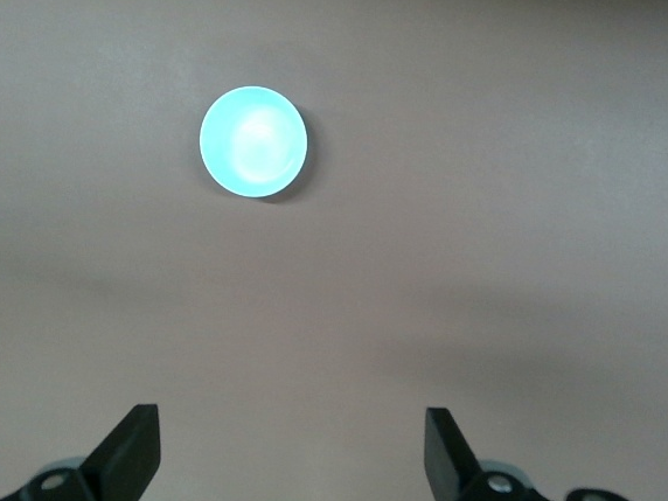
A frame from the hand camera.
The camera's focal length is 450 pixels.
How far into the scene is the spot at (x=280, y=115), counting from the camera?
roughly 527 millimeters
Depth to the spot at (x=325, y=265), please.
roughly 567 millimeters
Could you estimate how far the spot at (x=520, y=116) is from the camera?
roughly 529 millimeters
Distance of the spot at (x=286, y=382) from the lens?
roughly 595 millimeters
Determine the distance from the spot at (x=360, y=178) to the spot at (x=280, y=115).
roughly 119 millimeters
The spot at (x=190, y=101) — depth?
roughly 538 millimeters
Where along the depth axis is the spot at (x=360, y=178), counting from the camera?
roughly 547 millimeters
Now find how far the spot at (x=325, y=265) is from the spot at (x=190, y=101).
roughly 257 millimeters
